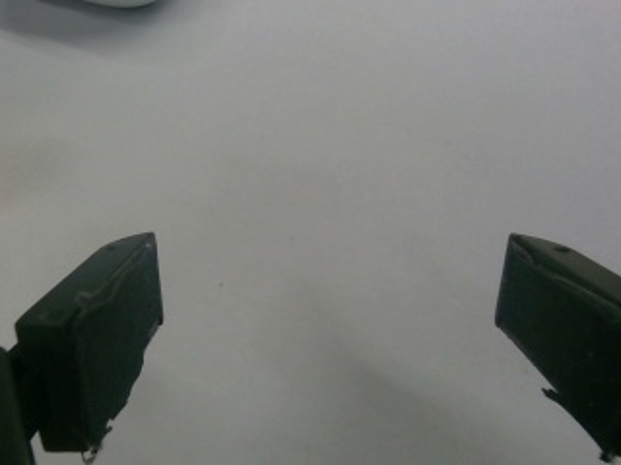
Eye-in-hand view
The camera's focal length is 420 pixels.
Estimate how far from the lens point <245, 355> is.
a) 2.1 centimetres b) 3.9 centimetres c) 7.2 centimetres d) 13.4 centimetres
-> d
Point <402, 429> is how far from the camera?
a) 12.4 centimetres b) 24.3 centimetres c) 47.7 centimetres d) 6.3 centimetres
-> a
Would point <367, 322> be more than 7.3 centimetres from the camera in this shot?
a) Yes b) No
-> a
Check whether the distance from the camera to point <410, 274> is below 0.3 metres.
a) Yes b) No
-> a
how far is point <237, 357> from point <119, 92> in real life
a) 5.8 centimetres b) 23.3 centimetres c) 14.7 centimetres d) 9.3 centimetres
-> c
